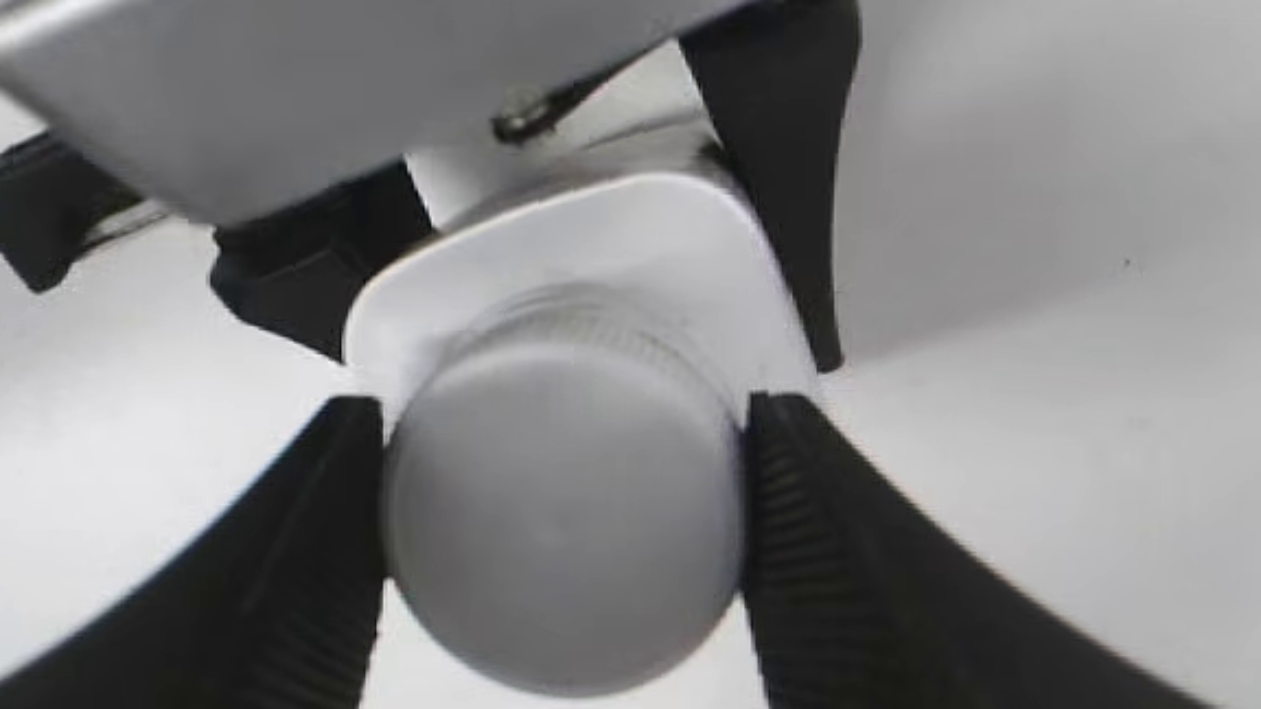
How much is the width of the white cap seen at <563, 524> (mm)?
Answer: approx. 34 millimetres
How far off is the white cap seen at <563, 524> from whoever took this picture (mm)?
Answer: approx. 100 millimetres
